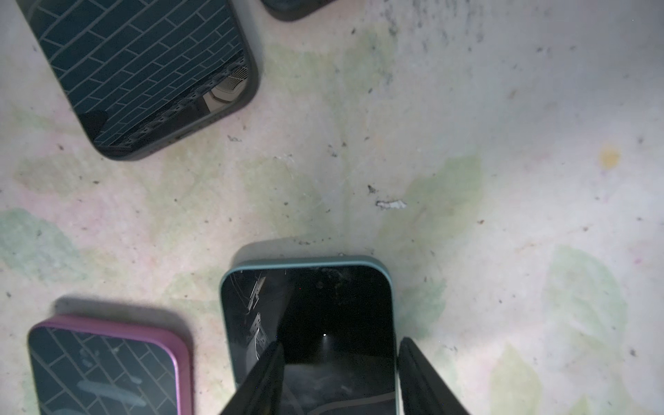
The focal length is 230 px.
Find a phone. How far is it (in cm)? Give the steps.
Pixel: (316, 306)
Endpoints: (227, 342), (394, 333)
Apparent span = √((394 − 227)² + (342 − 333)²) = 167 px
Real span ≈ 7.0 cm
Depth = focal length × real span / apparent span = 230 × 7.0 / 167 = 9.6 cm
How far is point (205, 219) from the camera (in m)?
0.099
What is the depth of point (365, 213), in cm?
9.5
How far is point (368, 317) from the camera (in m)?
0.093
